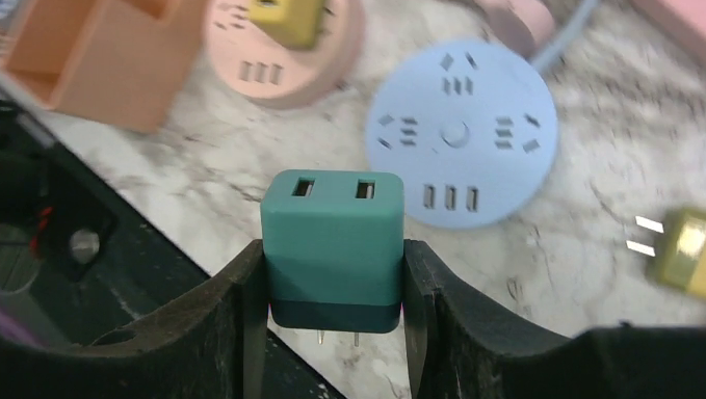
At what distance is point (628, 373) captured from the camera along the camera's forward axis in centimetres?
3.4

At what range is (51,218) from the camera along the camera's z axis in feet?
1.298

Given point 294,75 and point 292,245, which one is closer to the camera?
point 292,245

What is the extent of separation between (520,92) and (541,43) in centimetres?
3.4

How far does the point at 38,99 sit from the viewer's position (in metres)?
0.291

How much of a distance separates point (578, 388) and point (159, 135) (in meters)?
0.377

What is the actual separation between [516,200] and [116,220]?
0.316 meters

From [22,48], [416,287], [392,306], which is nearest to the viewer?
[416,287]

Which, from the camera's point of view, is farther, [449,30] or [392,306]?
[449,30]

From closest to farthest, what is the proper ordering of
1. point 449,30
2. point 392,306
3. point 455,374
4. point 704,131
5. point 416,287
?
point 455,374, point 416,287, point 392,306, point 704,131, point 449,30

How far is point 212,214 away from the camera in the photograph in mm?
343

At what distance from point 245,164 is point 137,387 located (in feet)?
0.955

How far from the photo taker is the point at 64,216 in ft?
1.280

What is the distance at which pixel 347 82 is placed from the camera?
1.014ft

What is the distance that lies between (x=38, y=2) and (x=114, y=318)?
0.239 metres

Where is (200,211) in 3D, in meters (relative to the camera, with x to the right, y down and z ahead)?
(-0.117, 0.009, 0.347)

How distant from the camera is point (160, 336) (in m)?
0.073

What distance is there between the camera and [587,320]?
24.9cm

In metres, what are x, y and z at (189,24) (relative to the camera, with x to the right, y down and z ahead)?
(-0.121, -0.131, 0.334)

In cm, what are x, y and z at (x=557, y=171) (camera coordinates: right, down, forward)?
(11.9, -1.6, 25.9)

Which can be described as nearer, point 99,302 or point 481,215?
point 481,215

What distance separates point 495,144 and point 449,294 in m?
0.168

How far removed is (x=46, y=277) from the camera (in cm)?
39.9
